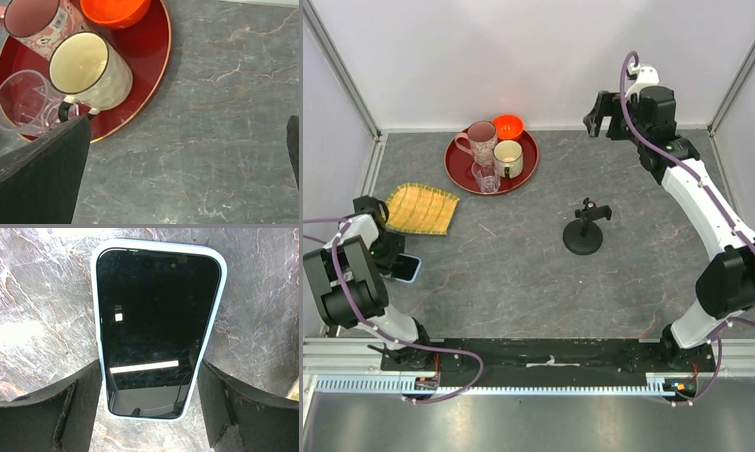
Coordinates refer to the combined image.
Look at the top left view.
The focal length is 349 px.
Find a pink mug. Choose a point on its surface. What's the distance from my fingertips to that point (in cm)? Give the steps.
Where the fingertips would meet: pixel (187, 124), depth ≈ 14.9 cm
Pink mug: pixel (36, 15), depth ≈ 45.7 cm
Forward = object depth − fingertip depth = 45.7 − 14.9 = 30.8 cm
Right of the fingertips ≈ -20.5 cm
Down from the fingertips ≈ -10.1 cm
Straight-line distance = √(forward² + right² + down²) = √(30.8² + (-20.5)² + (-10.1)²) = 38.4 cm
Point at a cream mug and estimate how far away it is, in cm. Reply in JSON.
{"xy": [91, 68], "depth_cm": 47.0}
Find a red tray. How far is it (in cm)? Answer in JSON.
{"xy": [151, 53], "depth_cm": 52.3}
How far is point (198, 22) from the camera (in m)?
0.53
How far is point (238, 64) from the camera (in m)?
0.49
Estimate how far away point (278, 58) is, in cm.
47.5
